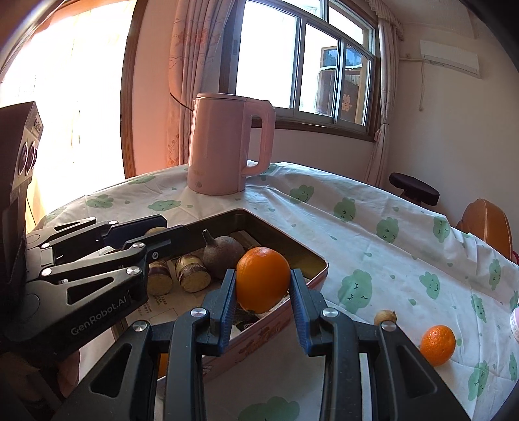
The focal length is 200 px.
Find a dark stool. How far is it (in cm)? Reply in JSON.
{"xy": [417, 192], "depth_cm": 142.0}
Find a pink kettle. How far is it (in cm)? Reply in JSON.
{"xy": [219, 170], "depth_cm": 38.8}
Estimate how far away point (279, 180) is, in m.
0.43
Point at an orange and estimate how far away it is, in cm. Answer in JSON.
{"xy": [262, 271], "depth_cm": 10.6}
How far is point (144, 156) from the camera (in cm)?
87.6
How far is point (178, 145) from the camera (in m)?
0.86
